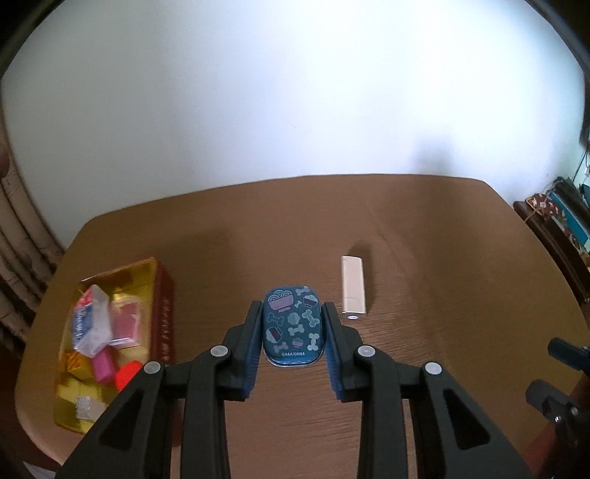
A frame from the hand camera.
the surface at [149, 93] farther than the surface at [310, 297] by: 179 mm
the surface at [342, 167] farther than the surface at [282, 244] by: 70 mm
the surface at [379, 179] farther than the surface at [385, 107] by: 133 mm
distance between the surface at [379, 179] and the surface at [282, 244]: 289 mm
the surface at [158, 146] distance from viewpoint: 381 mm
